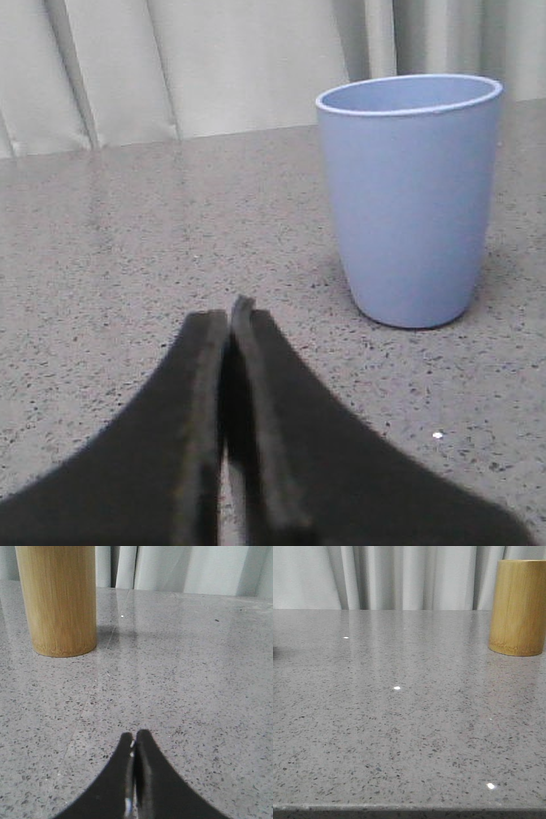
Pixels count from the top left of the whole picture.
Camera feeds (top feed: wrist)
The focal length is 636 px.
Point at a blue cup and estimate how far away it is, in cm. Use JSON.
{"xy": [410, 198], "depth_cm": 26.1}
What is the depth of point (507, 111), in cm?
64.2
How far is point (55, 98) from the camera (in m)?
0.660
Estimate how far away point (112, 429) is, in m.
0.077
